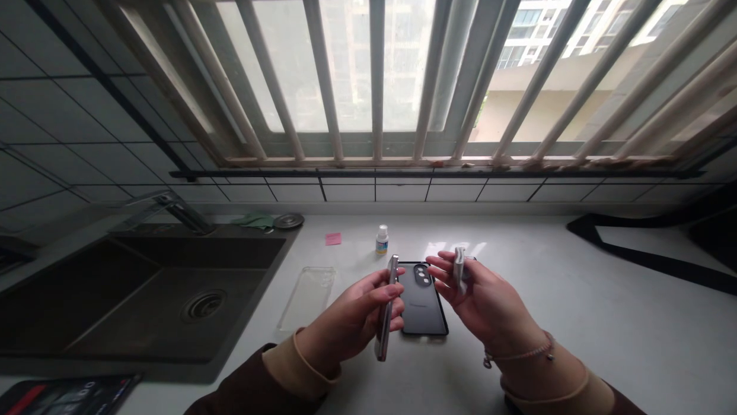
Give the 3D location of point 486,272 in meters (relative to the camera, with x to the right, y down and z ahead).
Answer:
(0.159, 0.117, 0.251)

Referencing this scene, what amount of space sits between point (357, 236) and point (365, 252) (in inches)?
2.61

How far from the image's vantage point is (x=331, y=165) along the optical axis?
496 millimetres

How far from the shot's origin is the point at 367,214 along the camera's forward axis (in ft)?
1.932

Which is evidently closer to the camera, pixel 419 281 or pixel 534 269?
pixel 419 281

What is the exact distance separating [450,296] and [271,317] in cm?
30.8

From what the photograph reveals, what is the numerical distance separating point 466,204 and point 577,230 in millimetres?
293

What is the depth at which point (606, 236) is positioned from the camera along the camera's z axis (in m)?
0.448

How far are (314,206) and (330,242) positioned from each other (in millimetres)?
198

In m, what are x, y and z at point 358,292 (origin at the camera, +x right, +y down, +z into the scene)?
(-0.014, 0.155, 0.258)

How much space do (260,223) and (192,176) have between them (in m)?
0.238

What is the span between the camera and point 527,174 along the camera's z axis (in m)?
0.485

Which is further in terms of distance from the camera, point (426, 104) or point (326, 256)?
point (326, 256)

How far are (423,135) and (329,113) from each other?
21.5 centimetres

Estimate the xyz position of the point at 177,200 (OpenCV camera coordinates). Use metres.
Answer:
(-0.451, -0.022, 0.460)

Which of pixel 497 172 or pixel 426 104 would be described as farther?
pixel 497 172

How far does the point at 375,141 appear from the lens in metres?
0.455

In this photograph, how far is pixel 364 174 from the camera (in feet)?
1.640

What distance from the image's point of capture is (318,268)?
0.421 metres

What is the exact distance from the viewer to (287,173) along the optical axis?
0.516 m

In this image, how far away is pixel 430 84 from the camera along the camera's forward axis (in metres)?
0.362
